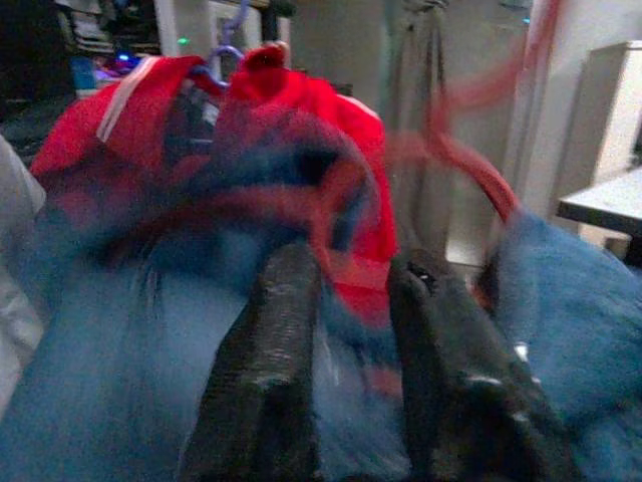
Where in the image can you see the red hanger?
[472,167]

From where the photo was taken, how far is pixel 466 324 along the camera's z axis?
0.221 ft

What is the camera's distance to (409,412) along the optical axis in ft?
0.23

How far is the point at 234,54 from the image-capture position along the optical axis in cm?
42.5

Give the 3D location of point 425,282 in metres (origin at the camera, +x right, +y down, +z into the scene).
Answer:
(0.019, 0.008, 0.078)

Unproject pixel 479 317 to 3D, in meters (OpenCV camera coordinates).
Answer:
(0.026, 0.013, 0.069)

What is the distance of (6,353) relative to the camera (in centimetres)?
27.6

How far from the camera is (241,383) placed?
2.33 inches

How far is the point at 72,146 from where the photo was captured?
431 mm

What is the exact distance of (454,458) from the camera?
60 mm

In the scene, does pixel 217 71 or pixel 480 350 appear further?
pixel 217 71

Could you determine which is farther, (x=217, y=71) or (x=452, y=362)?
(x=217, y=71)

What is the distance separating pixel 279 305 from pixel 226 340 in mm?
11

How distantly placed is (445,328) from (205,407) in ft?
0.13

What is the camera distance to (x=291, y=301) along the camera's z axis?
7.1 cm

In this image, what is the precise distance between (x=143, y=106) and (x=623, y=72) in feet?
3.60
